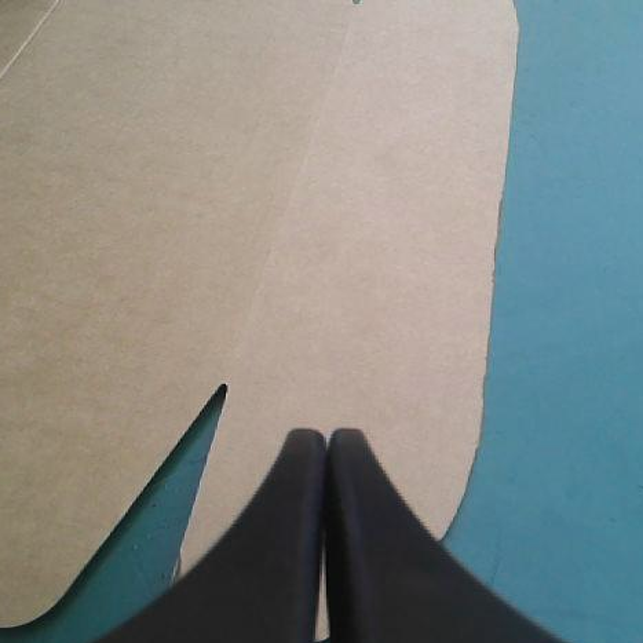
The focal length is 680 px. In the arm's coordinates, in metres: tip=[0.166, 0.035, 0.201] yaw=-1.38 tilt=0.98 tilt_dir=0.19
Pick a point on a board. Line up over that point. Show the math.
Board: pixel (87, 276)
Spot straight below the gripper: (317, 616)
Gap right in the image: about -0.100 m
Gap up in the image: about 0.131 m
Image right, in the arm's axes = (cos(yaw), sin(yaw)) = (cos(-1.38), sin(-1.38)) = (0.190, -0.982)
Image up, in the arm's axes = (-sin(yaw), cos(yaw)) = (0.982, 0.190)
Move = gap right * image right + gap up * image up = -0.100 * (0.190, -0.982) + 0.131 * (0.982, 0.190) = (0.110, 0.123) m
Goal = tip + move = (0.166, 0.035) + (0.110, 0.123) = (0.276, 0.158) m
Length of the move = sqrt(0.110^2 + 0.123^2) = 0.165 m
Lined up before the move (within 0.02 m)? 0.165 >= 0.02, so no
